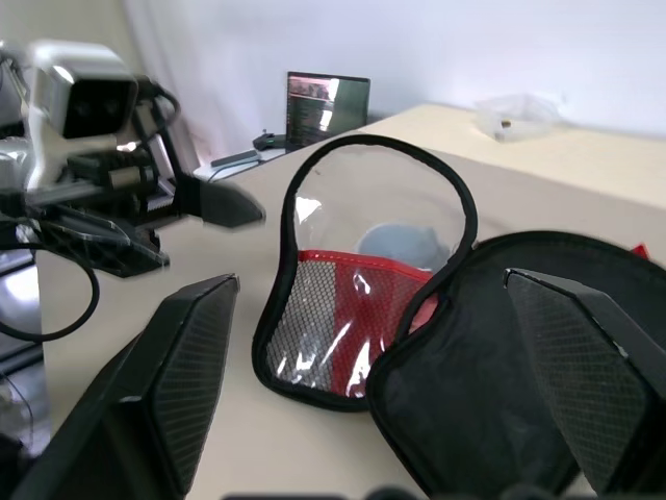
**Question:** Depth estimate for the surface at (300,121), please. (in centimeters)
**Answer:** The camera is separated from the surface at (300,121) by 115.2 centimeters.

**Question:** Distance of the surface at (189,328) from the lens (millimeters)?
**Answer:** The range from the camera to the surface at (189,328) is 72 millimeters.

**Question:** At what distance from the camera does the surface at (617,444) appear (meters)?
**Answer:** From where the picture was taken, the surface at (617,444) is about 0.065 meters away.

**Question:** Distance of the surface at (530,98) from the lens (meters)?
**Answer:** The surface at (530,98) is at a depth of 0.771 meters.

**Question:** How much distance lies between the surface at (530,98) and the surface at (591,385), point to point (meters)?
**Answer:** The estimated distance from the surface at (591,385) to the surface at (530,98) is 0.842 meters.

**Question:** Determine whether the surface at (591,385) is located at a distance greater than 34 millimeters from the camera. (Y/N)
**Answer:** Y

